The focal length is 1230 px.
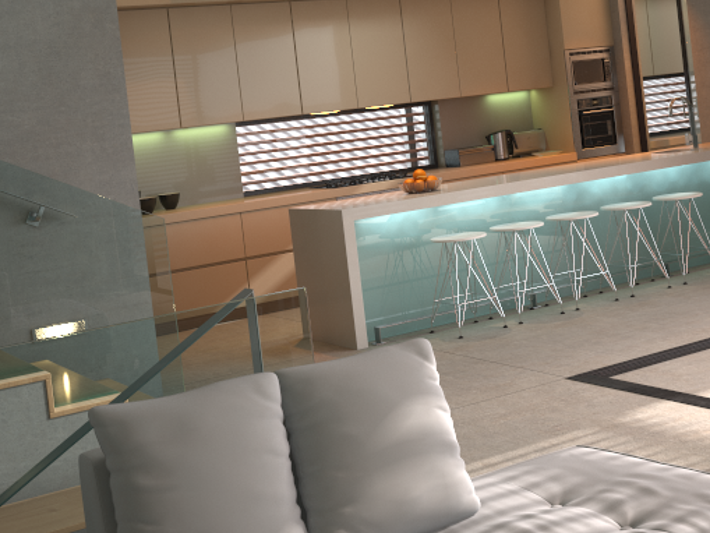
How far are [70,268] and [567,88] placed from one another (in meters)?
6.56

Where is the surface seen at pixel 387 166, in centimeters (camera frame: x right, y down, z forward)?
(29, -91, 1124)

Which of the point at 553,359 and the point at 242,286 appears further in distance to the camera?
the point at 242,286

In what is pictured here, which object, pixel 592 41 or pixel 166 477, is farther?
pixel 592 41

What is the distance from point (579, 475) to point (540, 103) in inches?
330

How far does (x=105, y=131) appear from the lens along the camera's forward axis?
7160 mm

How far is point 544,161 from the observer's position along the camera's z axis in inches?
438

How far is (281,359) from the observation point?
3.95m

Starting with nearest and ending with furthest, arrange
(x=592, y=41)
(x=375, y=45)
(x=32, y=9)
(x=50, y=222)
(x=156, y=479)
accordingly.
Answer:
(x=156, y=479) → (x=50, y=222) → (x=32, y=9) → (x=375, y=45) → (x=592, y=41)

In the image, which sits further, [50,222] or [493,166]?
[493,166]

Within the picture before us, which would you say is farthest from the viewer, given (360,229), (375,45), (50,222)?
(375,45)

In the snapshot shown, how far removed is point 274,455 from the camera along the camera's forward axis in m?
3.19

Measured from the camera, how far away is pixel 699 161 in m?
9.31

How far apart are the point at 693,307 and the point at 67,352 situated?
5.23 meters

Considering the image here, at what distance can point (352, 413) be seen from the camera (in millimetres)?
3289

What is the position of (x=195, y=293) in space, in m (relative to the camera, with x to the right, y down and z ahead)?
(-1.20, 0.19, 9.65)

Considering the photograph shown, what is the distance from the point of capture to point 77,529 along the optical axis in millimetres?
3687

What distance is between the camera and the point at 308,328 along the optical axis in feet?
13.1

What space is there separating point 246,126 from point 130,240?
481 cm

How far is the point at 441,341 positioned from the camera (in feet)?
26.0

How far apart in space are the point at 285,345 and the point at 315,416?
2.30ft

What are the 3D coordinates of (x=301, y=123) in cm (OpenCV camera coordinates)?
(-46, -125, 1082)

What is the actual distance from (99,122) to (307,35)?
3.41 m
